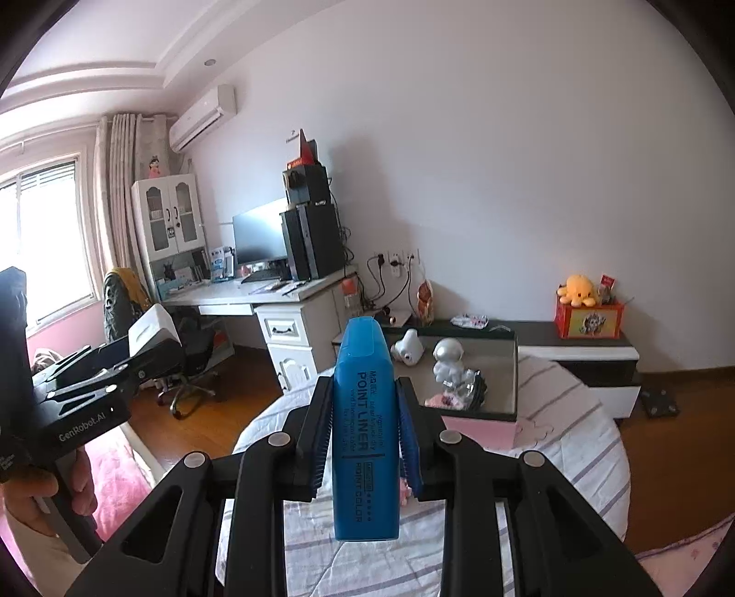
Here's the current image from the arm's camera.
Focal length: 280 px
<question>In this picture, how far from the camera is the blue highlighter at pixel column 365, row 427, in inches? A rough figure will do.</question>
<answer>4</answer>
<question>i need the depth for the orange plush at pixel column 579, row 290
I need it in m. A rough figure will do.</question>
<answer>0.93</answer>
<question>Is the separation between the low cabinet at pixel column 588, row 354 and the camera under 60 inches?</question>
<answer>yes</answer>
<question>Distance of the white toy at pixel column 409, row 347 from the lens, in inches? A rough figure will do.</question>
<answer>20</answer>
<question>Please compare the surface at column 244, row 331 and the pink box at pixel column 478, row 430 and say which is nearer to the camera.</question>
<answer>pink box at pixel column 478, row 430</answer>
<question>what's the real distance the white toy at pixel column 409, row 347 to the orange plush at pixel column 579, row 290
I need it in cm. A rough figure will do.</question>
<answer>95</answer>
